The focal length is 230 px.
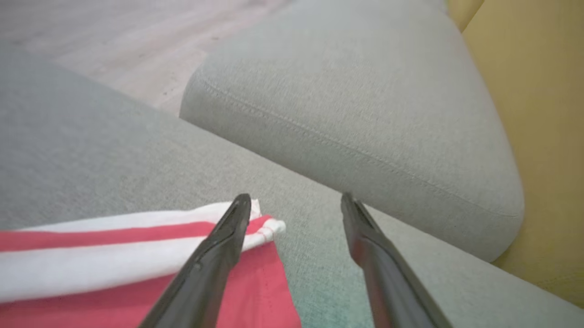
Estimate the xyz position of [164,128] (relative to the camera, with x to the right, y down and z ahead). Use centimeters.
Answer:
(-11.2, -4.8, 19.6)

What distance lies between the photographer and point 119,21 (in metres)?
0.985

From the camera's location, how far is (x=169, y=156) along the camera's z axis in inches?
7.00

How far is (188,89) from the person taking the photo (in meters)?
0.332

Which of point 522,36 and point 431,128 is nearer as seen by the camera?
point 431,128

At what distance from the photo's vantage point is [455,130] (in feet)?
1.115

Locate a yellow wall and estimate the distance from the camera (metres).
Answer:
[538, 113], 0.394 metres

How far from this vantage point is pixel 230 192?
17.3 cm

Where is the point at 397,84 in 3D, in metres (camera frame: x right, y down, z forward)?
(0.171, -0.160, 0.362)

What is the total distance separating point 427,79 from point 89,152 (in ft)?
1.627

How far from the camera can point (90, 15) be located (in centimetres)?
96.7

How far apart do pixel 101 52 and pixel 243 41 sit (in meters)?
0.843

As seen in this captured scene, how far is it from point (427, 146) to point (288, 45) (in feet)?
0.876

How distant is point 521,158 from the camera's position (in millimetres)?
388

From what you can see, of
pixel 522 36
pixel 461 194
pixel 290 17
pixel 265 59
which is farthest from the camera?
pixel 522 36

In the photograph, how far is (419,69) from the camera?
1.393 ft

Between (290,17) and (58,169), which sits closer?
(58,169)

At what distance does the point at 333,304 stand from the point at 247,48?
36.9 cm
